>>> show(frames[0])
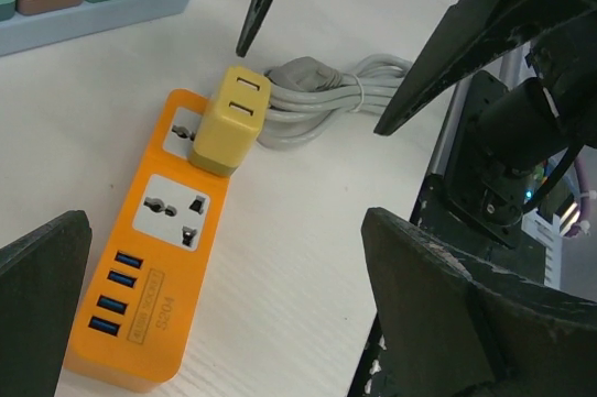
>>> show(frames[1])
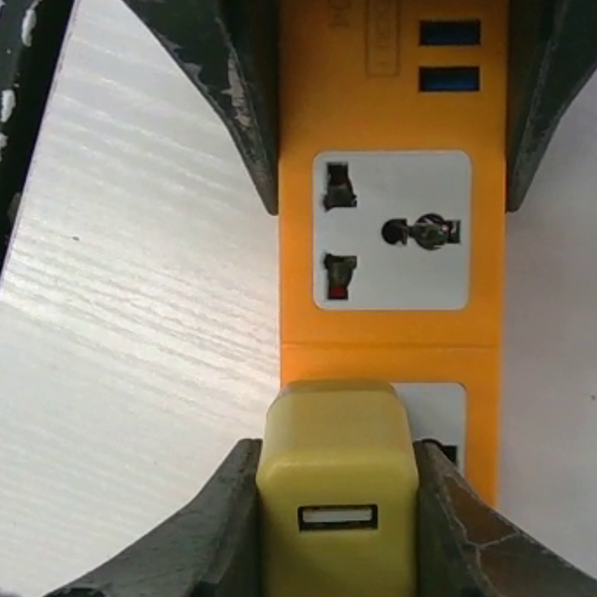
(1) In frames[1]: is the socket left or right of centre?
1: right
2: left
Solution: 1
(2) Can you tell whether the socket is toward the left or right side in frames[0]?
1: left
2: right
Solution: 1
